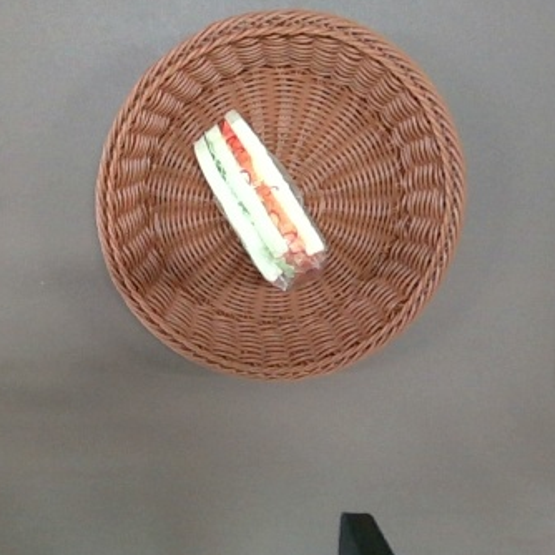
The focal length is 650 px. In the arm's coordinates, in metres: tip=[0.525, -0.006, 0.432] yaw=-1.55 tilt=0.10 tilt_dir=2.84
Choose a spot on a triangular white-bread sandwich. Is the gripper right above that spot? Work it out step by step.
Triangular white-bread sandwich: pixel (215, 170)
Going straight down, the gripper lands at: (200, 252)
Gap right in the image ~ 0.013 m
Gap up in the image ~ 0.072 m
Image right, in the arm's axes = (cos(yaw), sin(yaw)) = (cos(-1.55), sin(-1.55)) = (0.021, -1.000)
Image up, in the arm's axes = (-sin(yaw), cos(yaw)) = (1.000, 0.021)
Move = gap right * image right + gap up * image up = 0.013 * (0.021, -1.000) + 0.072 * (1.000, 0.021) = (0.072, -0.011) m
Target = tip + move = (0.525, -0.006) + (0.072, -0.011) = (0.597, -0.017) m
Length of the move = sqrt(0.072**2 + (-0.011)**2) = 0.073 m
Lined up (within 0.02 m)? 0.073 >= 0.02, so no
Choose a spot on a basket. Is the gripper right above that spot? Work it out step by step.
Basket: pixel (358, 125)
Going straight down, the gripper lands at: (200, 252)
Gap right in the image ~ 0.131 m
Gap up in the image ~ 0.105 m
Image right, in the arm's axes = (cos(yaw), sin(yaw)) = (cos(-1.55), sin(-1.55)) = (0.021, -1.000)
Image up, in the arm's axes = (-sin(yaw), cos(yaw)) = (1.000, 0.021)
Move = gap right * image right + gap up * image up = 0.131 * (0.021, -1.000) + 0.105 * (1.000, 0.021) = (0.108, -0.129) m
Target = tip + move = (0.525, -0.006) + (0.108, -0.129) = (0.633, -0.135) m
Length of the move = sqrt(0.108**2 + (-0.129)**2) = 0.168 m
Lined up (within 0.02 m)? 0.168 >= 0.02, so no
